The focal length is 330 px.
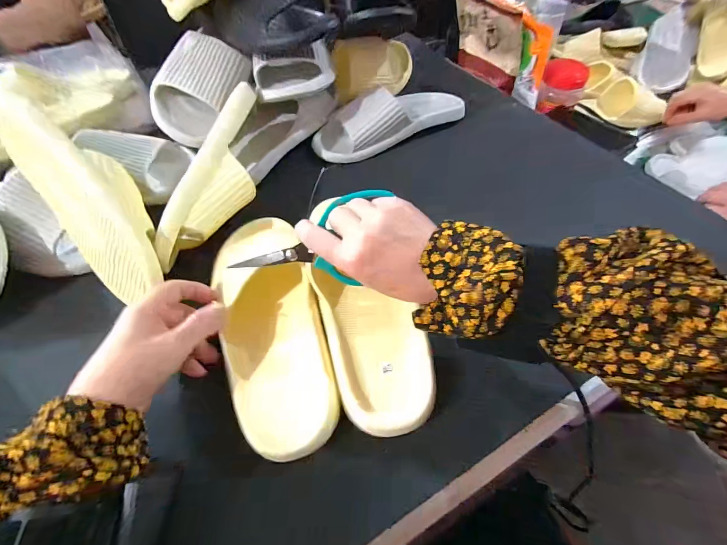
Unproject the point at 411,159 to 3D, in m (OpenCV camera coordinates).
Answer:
(0.096, -0.227, 0.663)

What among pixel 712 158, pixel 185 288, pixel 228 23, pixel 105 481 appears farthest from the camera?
pixel 712 158

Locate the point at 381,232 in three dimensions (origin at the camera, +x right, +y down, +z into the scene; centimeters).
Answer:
(1.4, -3.0, 24.5)

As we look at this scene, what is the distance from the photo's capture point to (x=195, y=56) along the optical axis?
1.509ft

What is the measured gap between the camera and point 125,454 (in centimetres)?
22.2

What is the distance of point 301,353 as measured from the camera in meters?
0.34

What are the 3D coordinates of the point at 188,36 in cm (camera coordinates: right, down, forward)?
(-24.4, -32.9, 45.9)

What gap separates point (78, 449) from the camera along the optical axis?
201 mm

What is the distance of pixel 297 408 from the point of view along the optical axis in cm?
31.1

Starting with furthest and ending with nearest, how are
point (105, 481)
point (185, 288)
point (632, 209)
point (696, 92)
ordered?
point (696, 92) > point (632, 209) > point (185, 288) > point (105, 481)

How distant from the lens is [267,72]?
49.6cm

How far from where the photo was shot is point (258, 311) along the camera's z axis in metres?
0.34

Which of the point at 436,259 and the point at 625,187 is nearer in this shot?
the point at 436,259

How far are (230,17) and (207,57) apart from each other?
2.41 inches

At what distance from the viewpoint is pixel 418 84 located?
0.91 meters

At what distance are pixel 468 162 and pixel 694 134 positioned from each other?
508mm

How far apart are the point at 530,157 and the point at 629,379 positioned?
0.49 metres

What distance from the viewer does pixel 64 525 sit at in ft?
0.63

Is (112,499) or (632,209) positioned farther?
(632,209)

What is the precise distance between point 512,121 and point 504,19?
0.18m

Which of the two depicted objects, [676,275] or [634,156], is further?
[634,156]

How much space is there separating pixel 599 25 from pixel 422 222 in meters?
1.18

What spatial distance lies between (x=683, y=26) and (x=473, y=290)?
3.946ft
